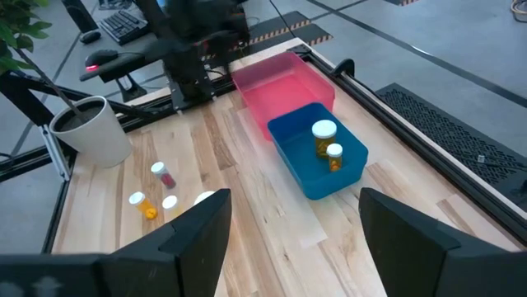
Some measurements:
The blue bin near column 321, row 181 — depth (m)? Answer in a sentence. Looking through the camera, the blue bin near column 321, row 181 is about 0.446 metres away.
Q: lateral offset of the white cap near column 324, row 127 from the end effector's fingertips. I need it in m. Answer in a sentence. The lateral offset of the white cap near column 324, row 127 from the gripper fingertips is 0.099 metres right.
From the wrist camera, does the blue bin near column 321, row 181 show up left or right of the gripper? Answer in a sentence. The lateral correction needed for the blue bin near column 321, row 181 is to the right.
How far ahead of your fingertips is the white cap near column 324, row 127, counting only the way the gripper faces (m)? Answer in a sentence. The forward distance from the fingertips along the gripper's pointing direction to the white cap near column 324, row 127 is 0.395 metres.
